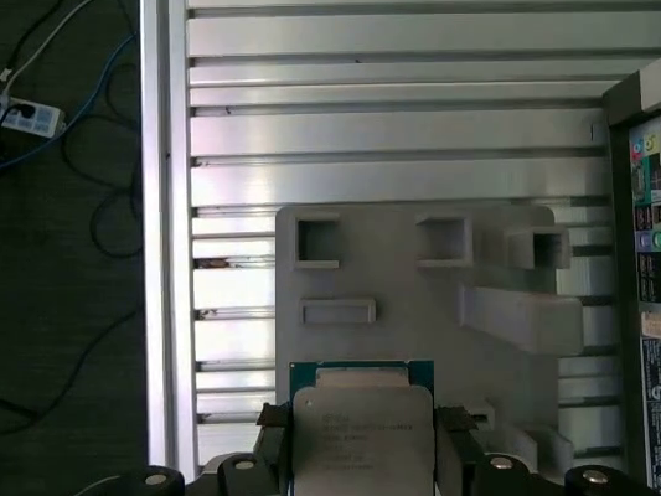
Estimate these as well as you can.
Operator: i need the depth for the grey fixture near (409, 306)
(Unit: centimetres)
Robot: around 37.8 cm
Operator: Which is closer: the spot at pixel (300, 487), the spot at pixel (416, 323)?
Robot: the spot at pixel (300, 487)
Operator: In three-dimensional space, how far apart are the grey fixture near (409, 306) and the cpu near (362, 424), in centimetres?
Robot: around 24.0 cm
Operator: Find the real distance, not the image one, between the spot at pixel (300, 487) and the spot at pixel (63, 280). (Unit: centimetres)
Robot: around 123.6 cm
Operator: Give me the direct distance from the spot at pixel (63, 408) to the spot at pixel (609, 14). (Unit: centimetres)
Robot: around 132.7 cm
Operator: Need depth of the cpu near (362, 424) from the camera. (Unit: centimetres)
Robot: around 14.3 cm
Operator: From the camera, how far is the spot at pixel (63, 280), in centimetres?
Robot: around 119.8 cm
